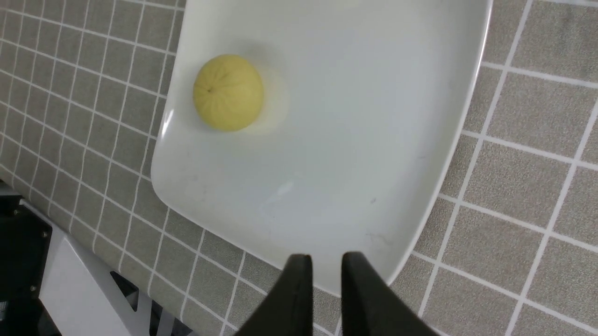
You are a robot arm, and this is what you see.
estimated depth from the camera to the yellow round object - 298 mm
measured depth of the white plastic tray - 290 mm
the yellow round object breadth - 52 mm
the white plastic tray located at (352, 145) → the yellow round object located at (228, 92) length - 94 mm
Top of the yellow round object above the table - 48 mm
